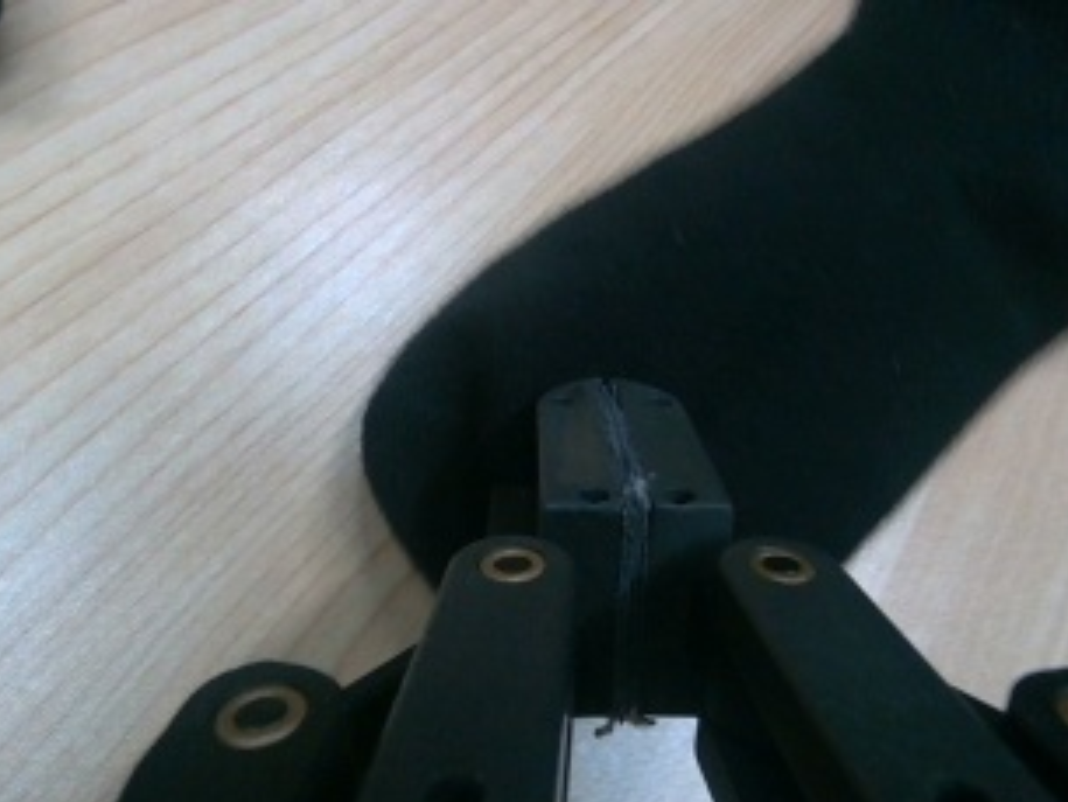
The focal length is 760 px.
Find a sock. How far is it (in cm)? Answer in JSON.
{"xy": [828, 271], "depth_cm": 14.7}
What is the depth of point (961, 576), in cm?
12.6
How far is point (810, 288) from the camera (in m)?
0.143
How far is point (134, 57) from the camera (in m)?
0.130
